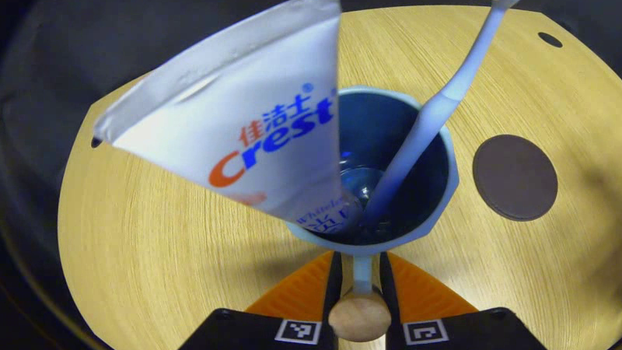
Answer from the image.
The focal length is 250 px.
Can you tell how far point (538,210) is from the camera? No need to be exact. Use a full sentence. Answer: The depth of point (538,210) is 16cm.
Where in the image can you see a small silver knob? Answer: The camera can't see the small silver knob from here.
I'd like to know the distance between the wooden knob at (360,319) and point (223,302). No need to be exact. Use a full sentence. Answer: In the real scene, the wooden knob at (360,319) and point (223,302) are separated by 19cm, point to point.
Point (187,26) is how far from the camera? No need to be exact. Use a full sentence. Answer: Point (187,26) appears at a camera distance of 32cm.
